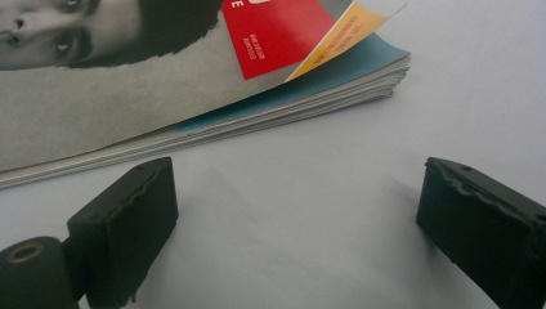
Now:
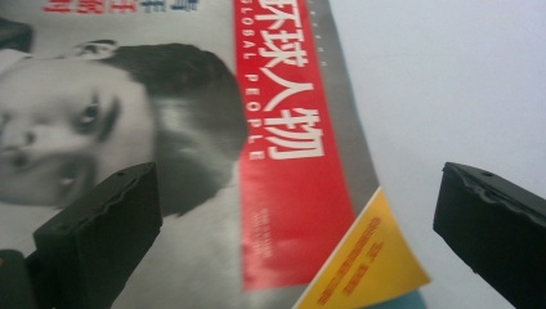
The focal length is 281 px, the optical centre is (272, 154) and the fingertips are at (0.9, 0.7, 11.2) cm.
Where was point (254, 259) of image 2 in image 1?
[249, 62]
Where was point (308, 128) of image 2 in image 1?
out of view
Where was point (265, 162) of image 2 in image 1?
[246, 7]
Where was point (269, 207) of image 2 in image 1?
[256, 33]
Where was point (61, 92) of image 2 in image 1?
out of view
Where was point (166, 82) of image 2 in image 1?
out of view
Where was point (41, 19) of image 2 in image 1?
out of view
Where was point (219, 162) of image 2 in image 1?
[204, 15]
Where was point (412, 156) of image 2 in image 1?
out of view
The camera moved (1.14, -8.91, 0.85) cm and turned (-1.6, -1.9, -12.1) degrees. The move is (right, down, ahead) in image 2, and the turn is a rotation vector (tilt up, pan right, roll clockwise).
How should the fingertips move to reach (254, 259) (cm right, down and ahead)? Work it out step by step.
In image 1: (249, 62)
Lens distortion: small
With the camera's turn undone = (249, 62) rotated by (1.6, 1.9, 12.1) degrees = (279, 52)
Shift in y = 52 − 259 = -207 px
Pixels from centre = 52 − 154 = -102 px
Depth = (focal length × move down − pixels from centre × move ahead) / shift = (281 × (-8.91) − (-102) × 0.85) / (-207) = (-2503.71 − (-86.7)) / (-207) = -2417.01 / (-207) = 11.7 cm
Right of the camera = (x − centre x) × depth / focal length = (254 − 272) × 11.7 / 281 = -0.7 cm
Down from the camera = (y − centre y) × depth / focal length = (259 − 154) × 11.7 / 281 = 4.4 cm
From the fingertips = (right, down, depth) − fingertips = (-0.7, 4.4, 11.7) − (0.9, 0.7, 11.2) = (-1.6, 3.7, 0.5) cm
Would closing now pinch that exact spot? no
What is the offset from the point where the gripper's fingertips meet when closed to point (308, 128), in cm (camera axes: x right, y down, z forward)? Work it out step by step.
In image 1: out of view, so can't triangulate
Estimated depth ≈ 15.0 cm
Right of the camera = (x − centre x) × depth / focal length = (308 − 272) × 15.0 / 281 = 1.9 cm
Down from the camera = (y − centre y) × depth / focal length = (128 − 154) × 15.0 / 281 = -1.4 cm
From the fingertips = (right, down, depth) − fingertips = (1.9, -1.4, 15.0) − (0.9, 0.7, 11.2) = (1.0, -2.1, 3.8) cm
Would closing now pinch that exact spot? no
